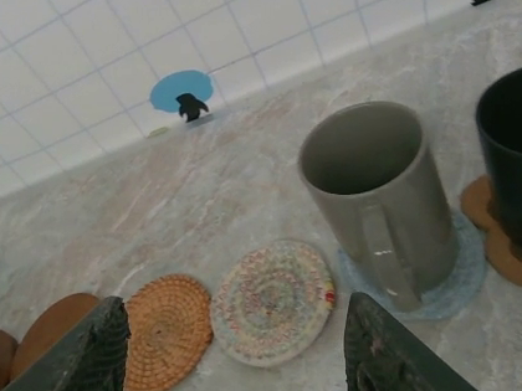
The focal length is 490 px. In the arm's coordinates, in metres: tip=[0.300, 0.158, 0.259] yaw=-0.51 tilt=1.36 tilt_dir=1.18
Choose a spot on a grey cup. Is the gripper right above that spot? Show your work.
Grey cup: pixel (377, 191)
Going straight down, the gripper lands: below the image
Offset right in the image ≈ 0.020 m
Offset up in the image ≈ 0.137 m
Image right, in the arm's axes = (cos(yaw), sin(yaw)) = (cos(-0.51), sin(-0.51)) = (0.873, -0.488)
Image up, in the arm's axes = (-sin(yaw), cos(yaw)) = (0.488, 0.873)
Move = offset right * image right + offset up * image up = 0.020 * (0.873, -0.488) + 0.137 * (0.488, 0.873) = (0.084, 0.110) m
Goal = tip + move = (0.300, 0.158) + (0.084, 0.110) = (0.384, 0.268) m
Distance to move = sqrt(0.084^2 + 0.110^2) = 0.138 m
Lined up (within 0.02 m)? 0.138 >= 0.02, so no
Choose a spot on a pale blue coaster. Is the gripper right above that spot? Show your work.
Pale blue coaster: pixel (455, 274)
Going straight down, the gripper lands: below the image
Offset right in the image ≈ 0.043 m
Offset up in the image ≈ 0.147 m
Image right, in the arm's axes = (cos(yaw), sin(yaw)) = (cos(-0.51), sin(-0.51)) = (0.873, -0.488)
Image up, in the arm's axes = (-sin(yaw), cos(yaw)) = (0.488, 0.873)
Move = offset right * image right + offset up * image up = 0.043 * (0.873, -0.488) + 0.147 * (0.488, 0.873) = (0.109, 0.107) m
Goal = tip + move = (0.300, 0.158) + (0.109, 0.107) = (0.409, 0.265) m
Distance to move = sqrt(0.109^2 + 0.107^2) = 0.153 m
Lined up (within 0.02 m)? 0.153 >= 0.02, so no
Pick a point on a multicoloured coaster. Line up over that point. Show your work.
Multicoloured coaster: pixel (274, 302)
Going straight down, the gripper lands: below the image
Offset right in the image ≈ -0.090 m
Offset up in the image ≈ 0.164 m
Image right, in the arm's axes = (cos(yaw), sin(yaw)) = (cos(-0.51), sin(-0.51)) = (0.873, -0.488)
Image up, in the arm's axes = (-sin(yaw), cos(yaw)) = (0.488, 0.873)
Move = offset right * image right + offset up * image up = -0.090 * (0.873, -0.488) + 0.164 * (0.488, 0.873) = (0.001, 0.187) m
Goal = tip + move = (0.300, 0.158) + (0.001, 0.187) = (0.301, 0.345) m
Distance to move = sqrt(0.001^2 + 0.187^2) = 0.187 m
Lined up before moving (within 0.02 m)? 0.187 >= 0.02, so no
